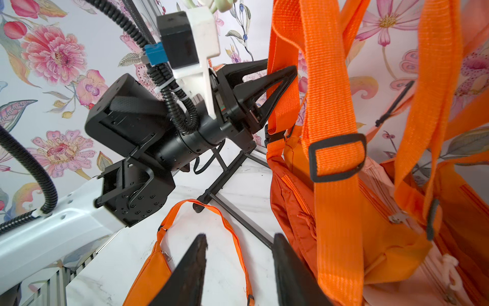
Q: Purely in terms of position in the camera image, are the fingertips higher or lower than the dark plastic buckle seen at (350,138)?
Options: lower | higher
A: lower
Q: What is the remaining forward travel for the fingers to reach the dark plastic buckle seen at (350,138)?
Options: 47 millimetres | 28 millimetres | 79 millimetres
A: 47 millimetres
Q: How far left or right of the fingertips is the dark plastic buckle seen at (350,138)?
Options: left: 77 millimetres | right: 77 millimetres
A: right: 77 millimetres
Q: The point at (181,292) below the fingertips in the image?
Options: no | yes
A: yes
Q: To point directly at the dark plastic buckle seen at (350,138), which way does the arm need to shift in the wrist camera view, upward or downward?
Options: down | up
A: up
